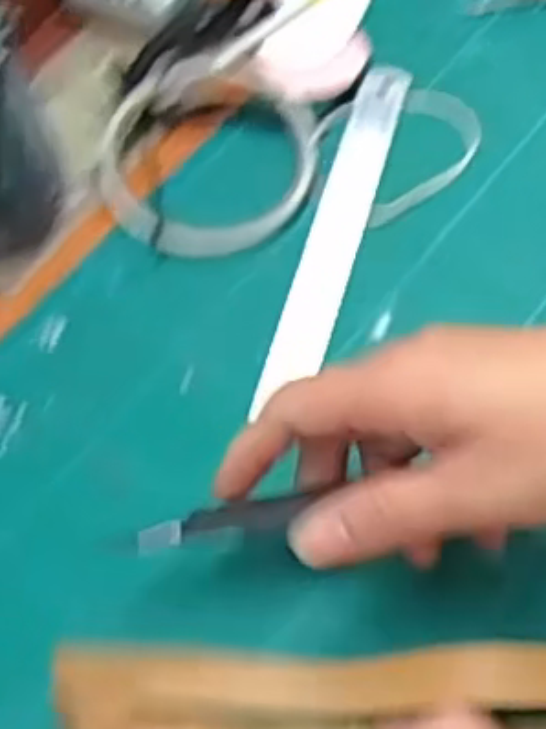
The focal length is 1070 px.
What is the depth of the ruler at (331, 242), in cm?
43.5
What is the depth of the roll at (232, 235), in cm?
44.8
